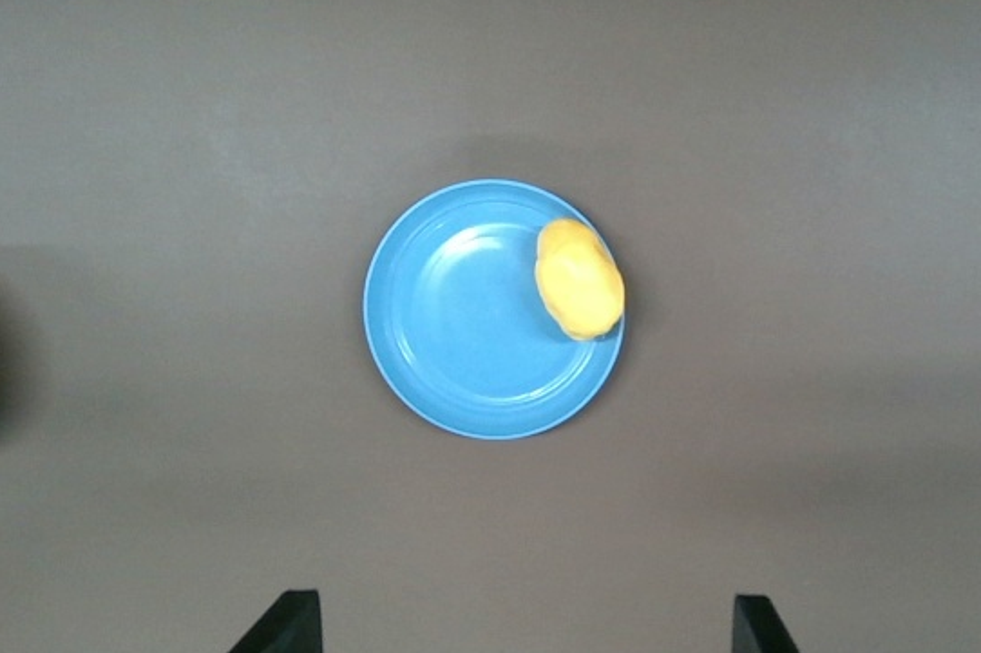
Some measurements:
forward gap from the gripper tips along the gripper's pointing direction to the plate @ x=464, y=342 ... 0.398m
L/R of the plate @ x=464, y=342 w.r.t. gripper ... Left
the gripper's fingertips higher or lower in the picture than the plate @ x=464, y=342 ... Lower
